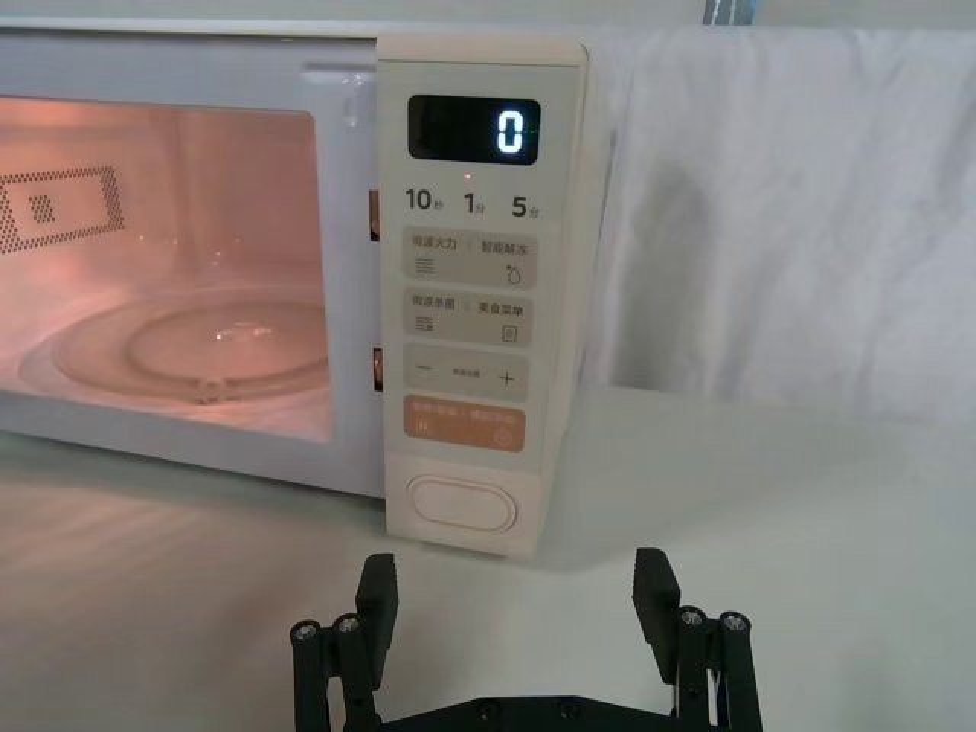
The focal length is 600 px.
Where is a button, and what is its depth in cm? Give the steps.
Location: (455, 505)
Opposite edges: (408, 495), (516, 511)
Span in pixels = √((516 - 408)² + (511 - 495)²) = 109 px
Physical span ≈ 5.6 cm
Distance = focal length · physical span / span in pixels = 600 · 5.6 / 109 = 30.8 cm
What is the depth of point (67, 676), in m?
0.251
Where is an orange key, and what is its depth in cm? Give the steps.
Location: (461, 426)
Opposite edges: (403, 414), (524, 432)
Span in pixels = √((524 - 403)² + (432 - 414)²) = 122 px
Physical span ≈ 5.9 cm
Distance = focal length · physical span / span in pixels = 600 · 5.9 / 122 = 29.0 cm
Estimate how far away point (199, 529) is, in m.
0.336
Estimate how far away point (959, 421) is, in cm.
57.5
